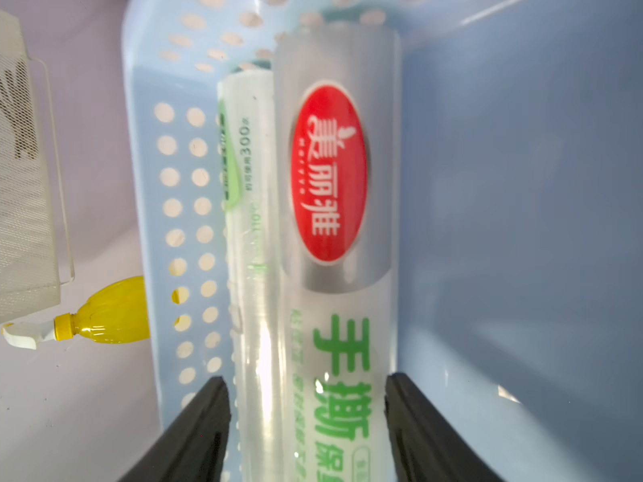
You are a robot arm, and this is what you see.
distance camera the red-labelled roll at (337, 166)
8.7 cm
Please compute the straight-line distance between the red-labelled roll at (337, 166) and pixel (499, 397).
9.6 cm
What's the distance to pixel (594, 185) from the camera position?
7.8 cm
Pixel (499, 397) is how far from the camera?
10.2 cm
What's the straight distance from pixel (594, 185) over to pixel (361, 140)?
6.4 cm
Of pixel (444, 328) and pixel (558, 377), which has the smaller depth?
pixel (558, 377)
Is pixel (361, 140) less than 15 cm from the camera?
yes
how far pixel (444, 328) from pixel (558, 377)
3.4 cm
